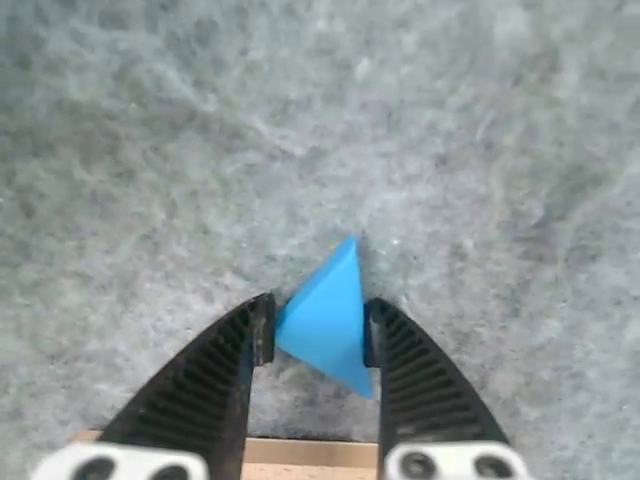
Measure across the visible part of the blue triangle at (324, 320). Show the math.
Physical size ≈ 2.3 cm
Edge pixels: (276, 325), (364, 317)
Apparent size = √((364 - 276)² + (325 - 317)²) = 88 px
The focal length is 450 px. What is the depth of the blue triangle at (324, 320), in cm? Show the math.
Depth = focal length · physical size / apparent size = 450 · 2.3 / 88 = 11.8 cm
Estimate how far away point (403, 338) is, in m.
0.108
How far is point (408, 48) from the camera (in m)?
0.091
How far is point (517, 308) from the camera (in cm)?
11.9
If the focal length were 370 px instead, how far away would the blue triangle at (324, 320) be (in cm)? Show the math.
Depth = focal length · physical size / apparent size = 370 · 2.3 / 88 = 9.7 cm
